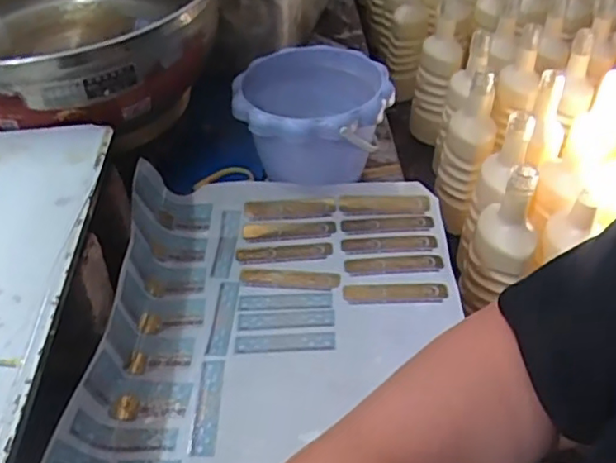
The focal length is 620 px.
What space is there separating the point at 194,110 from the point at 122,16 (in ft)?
0.448

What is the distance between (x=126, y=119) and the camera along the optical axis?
55.6 centimetres

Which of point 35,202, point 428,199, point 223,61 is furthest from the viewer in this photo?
point 223,61

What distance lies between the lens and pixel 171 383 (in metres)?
0.493

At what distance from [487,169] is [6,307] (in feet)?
2.033

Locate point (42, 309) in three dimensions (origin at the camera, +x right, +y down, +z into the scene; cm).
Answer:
(-16.5, 4.9, 38.6)

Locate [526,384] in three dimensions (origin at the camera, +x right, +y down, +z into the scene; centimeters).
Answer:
(11.9, 8.3, 33.4)

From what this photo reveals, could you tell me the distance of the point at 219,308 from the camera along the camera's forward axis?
0.550m

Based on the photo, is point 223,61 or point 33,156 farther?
point 223,61

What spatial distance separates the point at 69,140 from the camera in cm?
51.1

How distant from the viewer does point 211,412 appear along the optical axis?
47.2 centimetres

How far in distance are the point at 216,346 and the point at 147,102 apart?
0.740 feet

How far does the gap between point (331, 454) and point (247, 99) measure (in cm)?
37.7

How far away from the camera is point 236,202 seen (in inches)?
24.79

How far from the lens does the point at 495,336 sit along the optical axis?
0.364 m

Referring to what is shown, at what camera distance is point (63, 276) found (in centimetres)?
40.7

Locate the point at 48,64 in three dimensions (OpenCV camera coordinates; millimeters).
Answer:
(-205, -132, 493)

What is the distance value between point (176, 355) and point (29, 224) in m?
0.156

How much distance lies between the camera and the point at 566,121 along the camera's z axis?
101.9cm

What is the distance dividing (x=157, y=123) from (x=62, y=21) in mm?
205

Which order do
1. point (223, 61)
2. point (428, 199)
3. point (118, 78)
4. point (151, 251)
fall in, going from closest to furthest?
point (118, 78) → point (151, 251) → point (428, 199) → point (223, 61)

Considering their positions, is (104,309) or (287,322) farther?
(287,322)

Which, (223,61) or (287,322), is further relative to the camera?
(223,61)
